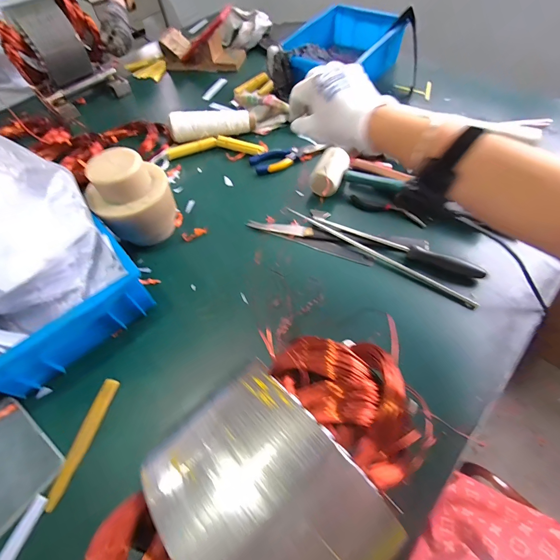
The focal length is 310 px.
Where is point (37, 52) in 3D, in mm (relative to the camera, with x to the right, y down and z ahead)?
(-513, -482, 654)

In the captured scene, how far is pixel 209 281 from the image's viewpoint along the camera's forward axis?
18.11 inches

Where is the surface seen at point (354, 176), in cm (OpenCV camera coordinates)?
(12.3, -17.1, 51.2)

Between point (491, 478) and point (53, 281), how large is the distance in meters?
0.777

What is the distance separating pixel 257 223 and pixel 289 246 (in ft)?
0.234

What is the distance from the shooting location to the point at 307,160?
1.942 ft

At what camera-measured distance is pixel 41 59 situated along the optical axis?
0.666m

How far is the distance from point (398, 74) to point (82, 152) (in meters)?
0.746

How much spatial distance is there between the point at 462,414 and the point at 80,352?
477mm

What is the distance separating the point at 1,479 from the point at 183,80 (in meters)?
0.876

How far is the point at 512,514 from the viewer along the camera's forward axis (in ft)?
1.413

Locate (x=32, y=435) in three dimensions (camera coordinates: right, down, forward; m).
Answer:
(-0.279, 0.175, 0.350)

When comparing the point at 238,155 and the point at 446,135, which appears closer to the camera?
the point at 446,135

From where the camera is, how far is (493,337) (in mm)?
400

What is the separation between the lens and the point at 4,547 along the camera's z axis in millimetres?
300

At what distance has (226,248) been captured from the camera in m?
0.488

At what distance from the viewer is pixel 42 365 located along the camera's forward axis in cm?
36.3

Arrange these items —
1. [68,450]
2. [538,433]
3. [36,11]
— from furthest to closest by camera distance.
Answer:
[538,433]
[36,11]
[68,450]

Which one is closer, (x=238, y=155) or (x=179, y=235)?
(x=179, y=235)

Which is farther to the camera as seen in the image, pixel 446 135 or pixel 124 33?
pixel 124 33

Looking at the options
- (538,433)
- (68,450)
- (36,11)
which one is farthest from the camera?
(538,433)

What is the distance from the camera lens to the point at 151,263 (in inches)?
18.74

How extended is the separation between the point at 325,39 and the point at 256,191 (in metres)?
0.560
